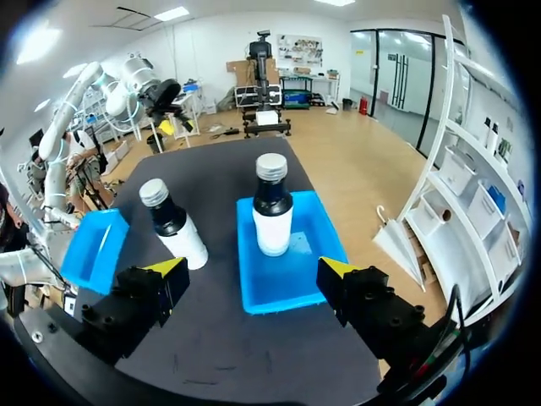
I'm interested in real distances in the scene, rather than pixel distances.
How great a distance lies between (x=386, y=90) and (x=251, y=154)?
12.738 ft

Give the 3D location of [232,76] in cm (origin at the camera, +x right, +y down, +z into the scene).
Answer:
(-65.7, -278.4, 339.0)

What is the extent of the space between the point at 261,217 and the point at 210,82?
14.053ft

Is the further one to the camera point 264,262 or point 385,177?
point 385,177

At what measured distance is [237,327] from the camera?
244mm

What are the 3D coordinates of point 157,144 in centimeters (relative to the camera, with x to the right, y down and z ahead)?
(-153.7, -80.0, 227.0)

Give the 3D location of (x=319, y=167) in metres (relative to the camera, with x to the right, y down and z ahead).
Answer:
(0.657, -0.332, 1.897)

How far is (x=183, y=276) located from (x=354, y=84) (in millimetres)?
5145

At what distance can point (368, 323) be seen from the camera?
0.156ft

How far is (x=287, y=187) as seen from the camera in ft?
1.639

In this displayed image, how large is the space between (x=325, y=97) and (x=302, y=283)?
457.2 cm

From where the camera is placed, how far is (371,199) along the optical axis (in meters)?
1.483

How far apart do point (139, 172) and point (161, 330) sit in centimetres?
61.3

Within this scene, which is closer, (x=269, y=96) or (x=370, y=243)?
(x=370, y=243)

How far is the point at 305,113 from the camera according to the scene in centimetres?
325.7

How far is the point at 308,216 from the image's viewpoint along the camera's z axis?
1.315 feet

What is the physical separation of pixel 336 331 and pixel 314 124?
309.7 centimetres

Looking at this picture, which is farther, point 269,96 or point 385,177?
point 269,96

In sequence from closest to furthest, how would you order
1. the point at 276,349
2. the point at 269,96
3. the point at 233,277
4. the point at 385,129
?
the point at 276,349, the point at 233,277, the point at 269,96, the point at 385,129

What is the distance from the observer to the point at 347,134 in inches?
99.58

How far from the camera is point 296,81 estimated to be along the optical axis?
3405mm

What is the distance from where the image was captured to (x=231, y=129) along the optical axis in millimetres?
2724

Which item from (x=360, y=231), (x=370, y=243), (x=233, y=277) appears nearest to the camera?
(x=233, y=277)
